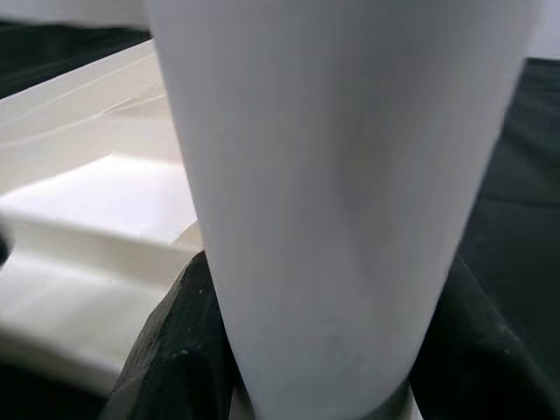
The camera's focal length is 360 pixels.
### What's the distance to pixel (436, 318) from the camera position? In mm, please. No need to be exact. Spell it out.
fifty-eight millimetres

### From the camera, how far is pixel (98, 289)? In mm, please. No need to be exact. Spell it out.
one hundred seventy-two millimetres

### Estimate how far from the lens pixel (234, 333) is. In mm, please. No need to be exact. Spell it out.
fifty-nine millimetres

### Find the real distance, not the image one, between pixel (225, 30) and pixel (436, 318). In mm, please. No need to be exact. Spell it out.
fifty-four millimetres

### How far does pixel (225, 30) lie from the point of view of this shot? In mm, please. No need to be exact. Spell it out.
forty-four millimetres

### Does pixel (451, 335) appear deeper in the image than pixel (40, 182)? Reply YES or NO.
NO

